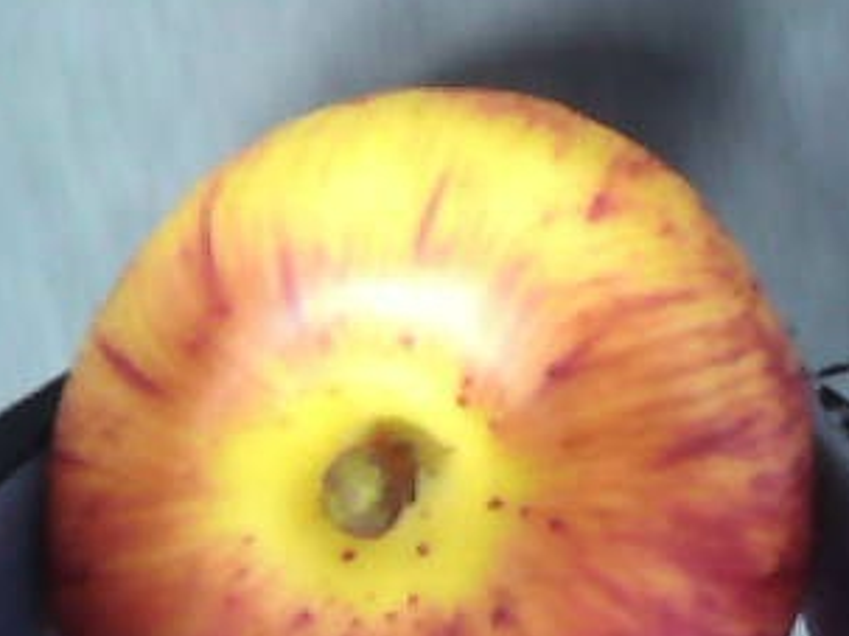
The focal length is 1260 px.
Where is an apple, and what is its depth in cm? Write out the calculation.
Pixel: (435, 424)
Edge pixels: (51, 463), (811, 463)
Span in pixels = 811 − 51 = 760 px
Actual span ≈ 6.2 cm
Distance from the camera = focal length × actual span ÷ span in pixels = 1260 × 6.2 ÷ 760 = 10.3 cm
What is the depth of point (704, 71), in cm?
16.1
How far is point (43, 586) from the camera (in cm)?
11.0
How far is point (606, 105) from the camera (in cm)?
16.1
